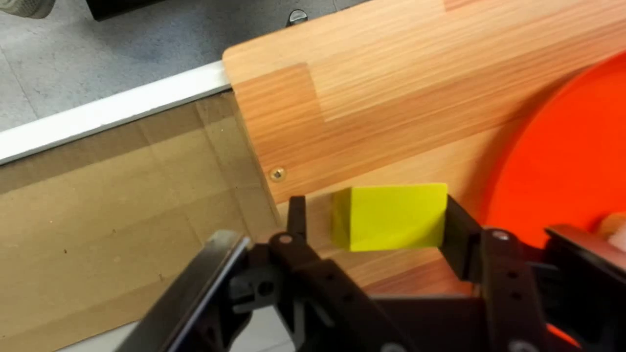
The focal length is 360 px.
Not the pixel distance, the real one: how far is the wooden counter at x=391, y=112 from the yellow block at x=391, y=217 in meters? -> 0.059
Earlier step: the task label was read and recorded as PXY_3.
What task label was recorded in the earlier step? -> The recorded task label was PXY_3.
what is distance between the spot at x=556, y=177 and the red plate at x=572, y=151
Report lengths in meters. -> 0.016
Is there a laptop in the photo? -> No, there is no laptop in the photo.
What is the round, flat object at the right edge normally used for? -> Holding or serving food
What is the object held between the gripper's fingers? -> It is a yellow block.
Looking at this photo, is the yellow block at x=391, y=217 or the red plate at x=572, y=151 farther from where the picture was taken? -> red plate
